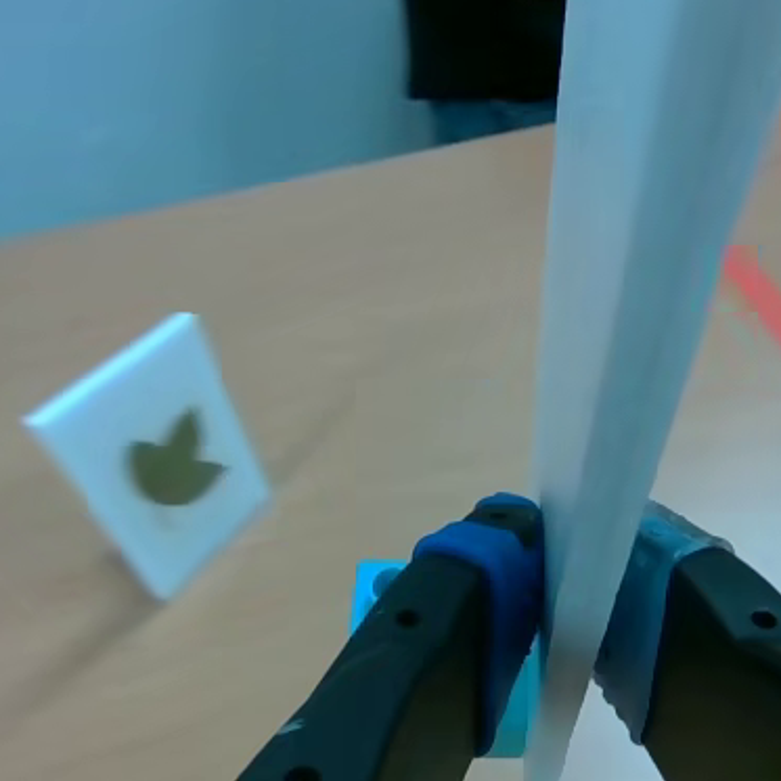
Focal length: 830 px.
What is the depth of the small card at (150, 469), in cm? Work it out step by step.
Actual size ~ 6.2 cm
Opposite edges: (90, 513), (233, 410)
Size in pixels = sqrt((233 - 90)**2 + (513 - 410)**2) = 176 px
Depth = focal length * actual size / size in pixels = 830 * 6.2 / 176 = 29.2 cm
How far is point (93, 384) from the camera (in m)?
0.238
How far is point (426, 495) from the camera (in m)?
0.336
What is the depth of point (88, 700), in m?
0.292
